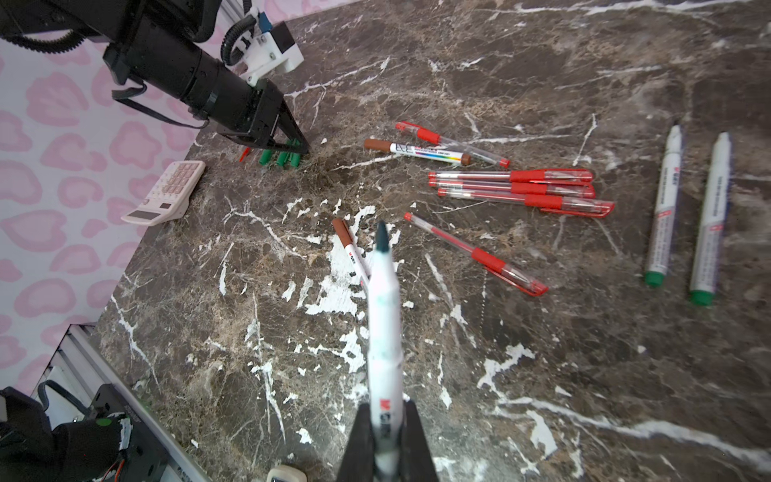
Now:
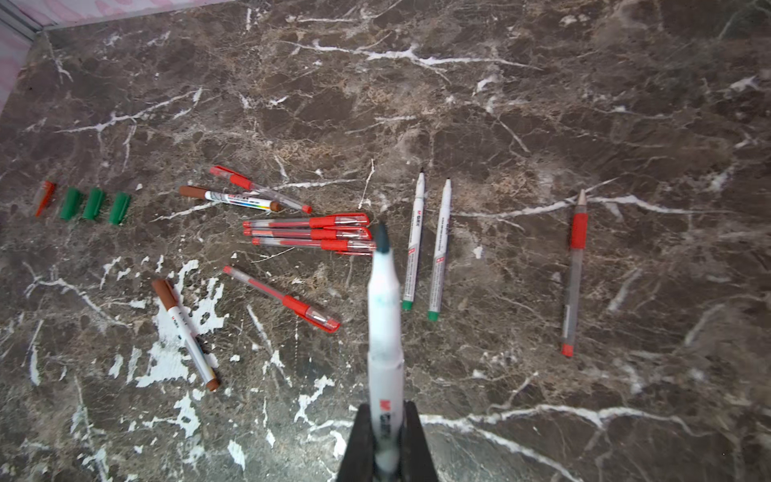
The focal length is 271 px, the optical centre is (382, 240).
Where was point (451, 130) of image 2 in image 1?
[722, 78]
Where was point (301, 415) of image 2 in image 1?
[487, 382]
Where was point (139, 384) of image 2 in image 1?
[308, 311]
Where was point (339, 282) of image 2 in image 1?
[544, 243]
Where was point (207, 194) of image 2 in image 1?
[393, 146]
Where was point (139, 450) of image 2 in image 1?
[302, 372]
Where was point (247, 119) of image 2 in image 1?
[436, 80]
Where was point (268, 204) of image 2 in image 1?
[459, 156]
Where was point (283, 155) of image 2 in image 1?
[475, 112]
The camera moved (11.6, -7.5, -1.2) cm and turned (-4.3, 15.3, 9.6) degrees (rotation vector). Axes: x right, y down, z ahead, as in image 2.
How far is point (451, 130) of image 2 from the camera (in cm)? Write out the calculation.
Match in image 1: (722, 78)
Lens distortion: small, but non-square pixels can throw off triangulation
Depth ≈ 28.8 cm
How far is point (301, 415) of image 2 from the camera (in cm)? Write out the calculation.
Match in image 1: (487, 382)
Lens distortion: small, but non-square pixels can throw off triangulation
Depth ≈ 25.8 cm
